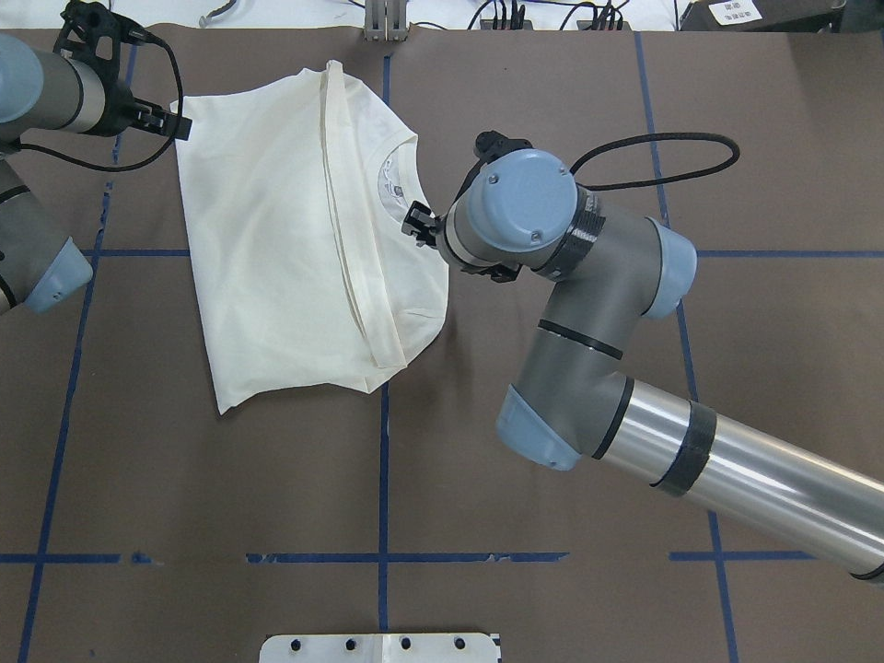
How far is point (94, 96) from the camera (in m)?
0.662
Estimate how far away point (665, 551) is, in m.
0.762
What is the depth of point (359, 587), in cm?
74.5
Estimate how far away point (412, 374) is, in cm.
83.3
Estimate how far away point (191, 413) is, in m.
0.818
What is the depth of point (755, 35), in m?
1.044
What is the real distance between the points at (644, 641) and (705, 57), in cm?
86.8
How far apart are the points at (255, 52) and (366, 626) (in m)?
0.855
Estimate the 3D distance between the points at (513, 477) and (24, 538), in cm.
58.7
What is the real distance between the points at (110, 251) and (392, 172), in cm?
41.2
